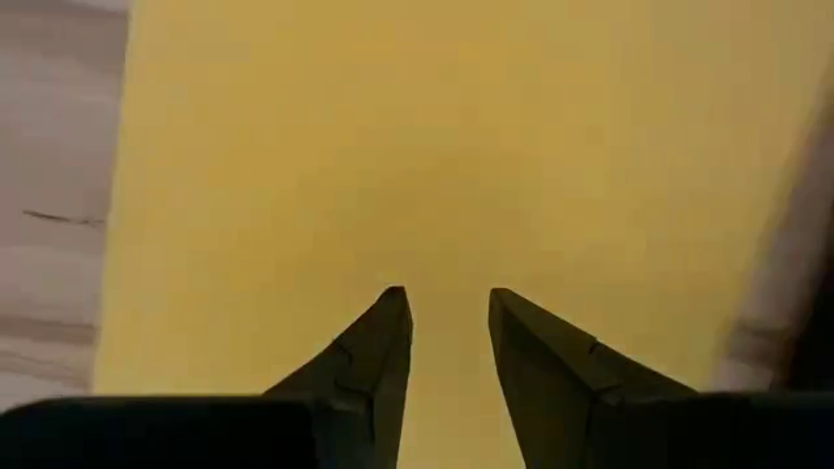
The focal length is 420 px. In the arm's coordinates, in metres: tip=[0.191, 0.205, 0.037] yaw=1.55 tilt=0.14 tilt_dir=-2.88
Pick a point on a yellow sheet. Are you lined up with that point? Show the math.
Yellow sheet: pixel (430, 143)
Spot straight below the gripper: (450, 249)
Offset right in the picture ≈ -0.008 m
Offset up in the picture ≈ 0.040 m
Picture right, in the arm's axes = (cos(yaw), sin(yaw)) = (cos(1.55), sin(1.55)) = (0.021, 1.000)
Picture up, in the arm's axes = (-sin(yaw), cos(yaw)) = (-1.000, 0.021)
Move = offset right × picture right + offset up × picture up = -0.008 × (0.021, 1.000) + 0.040 × (-1.000, 0.021) = (-0.040, -0.007) m
Target = tip + move = (0.191, 0.205) + (-0.040, -0.007) = (0.151, 0.198) m
Distance to move = √((-0.040)² + (-0.007)²) = 0.041 m
Lined up (within 0.02 m)? 0.041 ≥ 0.02, so no
